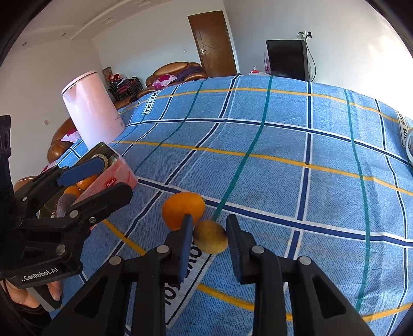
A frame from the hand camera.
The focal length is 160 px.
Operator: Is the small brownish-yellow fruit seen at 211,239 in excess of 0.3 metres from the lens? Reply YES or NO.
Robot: NO
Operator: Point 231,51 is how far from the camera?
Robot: 3.146 metres
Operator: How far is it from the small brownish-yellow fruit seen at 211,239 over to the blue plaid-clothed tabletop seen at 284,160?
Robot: 0.131 metres
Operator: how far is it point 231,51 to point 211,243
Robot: 4.542 metres
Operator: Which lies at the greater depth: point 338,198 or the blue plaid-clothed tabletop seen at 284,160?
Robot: the blue plaid-clothed tabletop seen at 284,160
